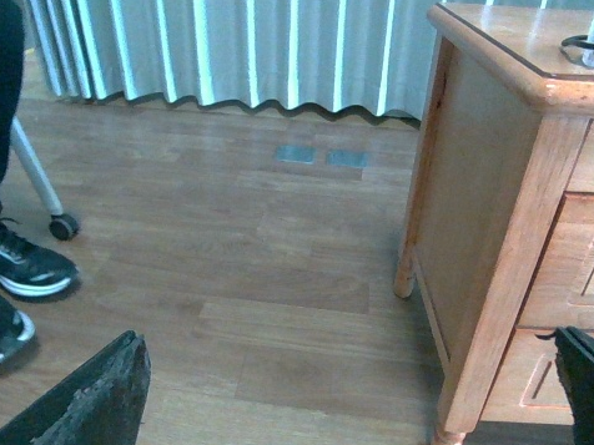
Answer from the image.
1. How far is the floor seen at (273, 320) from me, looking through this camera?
89.3 centimetres
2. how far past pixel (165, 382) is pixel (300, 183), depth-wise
62.9 centimetres
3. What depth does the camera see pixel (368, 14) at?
172.1 centimetres
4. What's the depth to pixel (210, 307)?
92.1 centimetres
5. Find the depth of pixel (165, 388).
74.9 centimetres
